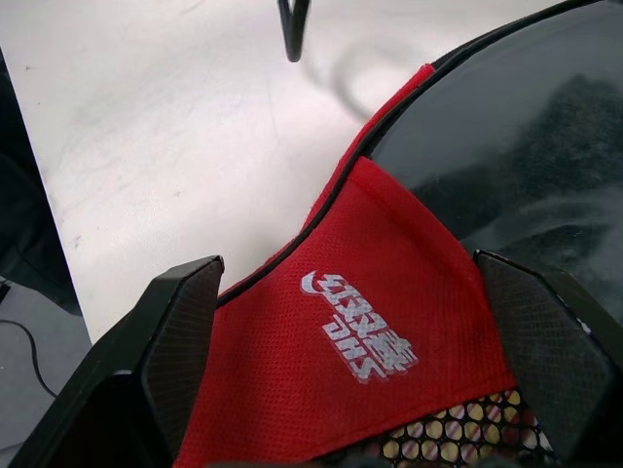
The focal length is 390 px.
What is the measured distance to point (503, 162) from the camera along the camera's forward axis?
0.121 metres

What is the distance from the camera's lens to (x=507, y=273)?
0.087 m

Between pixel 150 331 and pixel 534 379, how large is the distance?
75mm

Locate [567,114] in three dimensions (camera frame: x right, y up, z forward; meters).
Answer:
(0.084, 0.039, 0.123)

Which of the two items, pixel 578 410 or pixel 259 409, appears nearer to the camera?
pixel 578 410

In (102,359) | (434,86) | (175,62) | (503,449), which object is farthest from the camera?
(175,62)

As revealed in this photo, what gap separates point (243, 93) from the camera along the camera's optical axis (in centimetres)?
19.9

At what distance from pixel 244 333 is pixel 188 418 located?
3.1 cm

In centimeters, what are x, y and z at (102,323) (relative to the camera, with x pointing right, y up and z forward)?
(-8.1, -3.5, 15.1)

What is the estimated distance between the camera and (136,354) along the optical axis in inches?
2.39

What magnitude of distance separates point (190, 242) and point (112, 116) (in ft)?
0.349

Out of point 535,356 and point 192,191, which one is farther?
point 192,191

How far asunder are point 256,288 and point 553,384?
78mm

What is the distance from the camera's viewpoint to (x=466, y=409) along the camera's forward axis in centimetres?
9.1

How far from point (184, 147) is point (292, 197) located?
0.223 ft

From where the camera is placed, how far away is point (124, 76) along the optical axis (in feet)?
0.756

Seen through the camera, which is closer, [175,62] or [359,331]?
[359,331]

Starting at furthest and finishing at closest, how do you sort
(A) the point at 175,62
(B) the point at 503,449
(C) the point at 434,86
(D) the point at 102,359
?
(A) the point at 175,62 > (C) the point at 434,86 > (B) the point at 503,449 > (D) the point at 102,359

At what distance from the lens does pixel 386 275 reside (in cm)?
11.0

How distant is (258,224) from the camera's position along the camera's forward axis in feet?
0.514

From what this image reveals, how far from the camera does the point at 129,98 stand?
0.218 meters

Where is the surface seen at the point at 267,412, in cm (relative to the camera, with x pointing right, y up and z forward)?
(-0.9, -4.3, 9.2)

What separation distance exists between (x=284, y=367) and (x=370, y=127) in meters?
0.087
